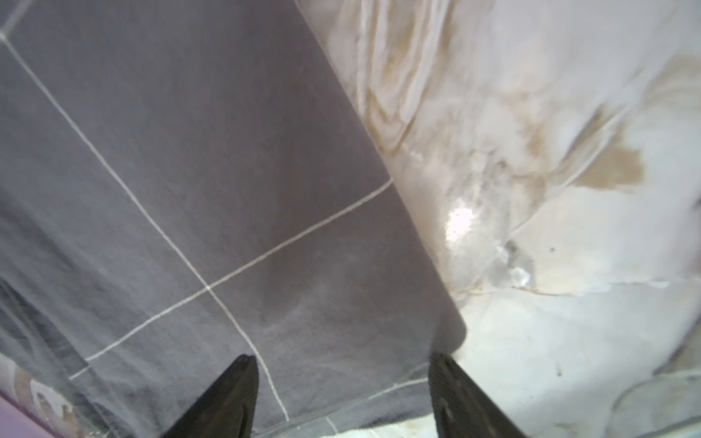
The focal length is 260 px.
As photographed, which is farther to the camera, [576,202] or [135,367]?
[135,367]

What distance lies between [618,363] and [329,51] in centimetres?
16.7

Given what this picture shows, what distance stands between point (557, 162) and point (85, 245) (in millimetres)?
188

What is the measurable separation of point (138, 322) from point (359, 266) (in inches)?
4.35

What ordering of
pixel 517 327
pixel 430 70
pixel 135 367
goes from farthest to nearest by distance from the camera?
pixel 135 367 > pixel 517 327 > pixel 430 70

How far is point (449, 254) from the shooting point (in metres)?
0.105

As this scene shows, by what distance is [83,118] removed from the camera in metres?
0.089

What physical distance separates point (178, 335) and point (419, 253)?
0.121 meters

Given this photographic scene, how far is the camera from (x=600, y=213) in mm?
95

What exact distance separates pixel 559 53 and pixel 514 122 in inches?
0.82

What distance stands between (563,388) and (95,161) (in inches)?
8.51

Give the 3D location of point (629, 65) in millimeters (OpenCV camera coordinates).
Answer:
(85, -44, 81)

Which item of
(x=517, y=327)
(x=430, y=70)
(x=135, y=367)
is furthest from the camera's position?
(x=135, y=367)

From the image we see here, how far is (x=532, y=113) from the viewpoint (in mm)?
87

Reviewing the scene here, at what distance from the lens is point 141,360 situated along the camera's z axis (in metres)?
0.132

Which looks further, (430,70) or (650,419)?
(650,419)

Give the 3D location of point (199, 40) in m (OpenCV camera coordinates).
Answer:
(-0.049, -0.054, 0.083)

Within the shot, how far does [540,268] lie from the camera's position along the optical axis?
103 millimetres

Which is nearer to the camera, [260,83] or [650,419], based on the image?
[260,83]

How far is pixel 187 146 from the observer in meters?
0.094

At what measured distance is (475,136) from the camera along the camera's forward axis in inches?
3.57

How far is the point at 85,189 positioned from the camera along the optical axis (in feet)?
0.324

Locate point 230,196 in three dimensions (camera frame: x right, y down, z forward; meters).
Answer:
(-0.048, -0.009, 0.102)
